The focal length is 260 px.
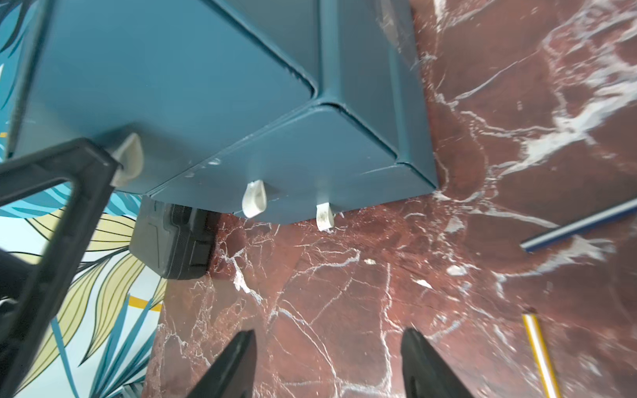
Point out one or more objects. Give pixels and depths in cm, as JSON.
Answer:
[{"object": "bare marble table", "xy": [322, 288], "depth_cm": 27.2}]

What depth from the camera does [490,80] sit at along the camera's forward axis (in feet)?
0.677

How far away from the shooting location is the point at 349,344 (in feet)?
0.790

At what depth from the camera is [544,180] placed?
17.2cm

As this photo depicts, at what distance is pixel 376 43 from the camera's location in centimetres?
15.7

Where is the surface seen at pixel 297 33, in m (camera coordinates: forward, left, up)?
(0.096, 0.007, 0.057)

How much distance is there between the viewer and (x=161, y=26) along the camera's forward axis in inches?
3.10

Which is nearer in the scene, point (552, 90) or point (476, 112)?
point (552, 90)

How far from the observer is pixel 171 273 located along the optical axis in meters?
0.379

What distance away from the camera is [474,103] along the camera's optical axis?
0.691 feet

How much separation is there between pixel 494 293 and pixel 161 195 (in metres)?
0.254

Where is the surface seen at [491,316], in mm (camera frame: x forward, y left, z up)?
(177, -118, -74)

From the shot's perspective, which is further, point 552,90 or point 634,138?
point 552,90

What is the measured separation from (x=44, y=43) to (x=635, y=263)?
27.6cm

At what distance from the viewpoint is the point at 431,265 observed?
8.20 inches

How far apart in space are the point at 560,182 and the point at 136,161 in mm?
246

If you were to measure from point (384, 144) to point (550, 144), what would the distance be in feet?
0.415

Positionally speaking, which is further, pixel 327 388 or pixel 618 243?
pixel 327 388
